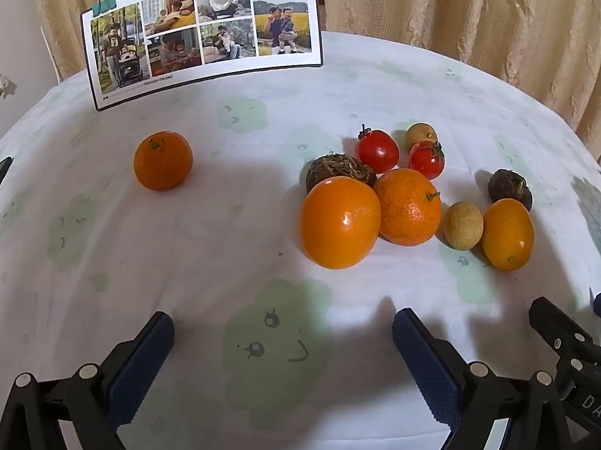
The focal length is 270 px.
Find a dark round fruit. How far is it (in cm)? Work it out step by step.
Location: (330, 165)
Edges: (306, 174), (370, 168)
Apparent span = √((370 - 306)² + (174 - 168)²) = 64 px
Actual span ≈ 3.6 cm
Distance = focal length · actual span / apparent span = 270 · 3.6 / 64 = 15.2 cm
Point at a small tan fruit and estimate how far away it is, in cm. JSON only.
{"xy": [462, 225], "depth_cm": 12.3}
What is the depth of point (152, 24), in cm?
21.4
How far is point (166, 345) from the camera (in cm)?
9.9
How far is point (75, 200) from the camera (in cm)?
16.2
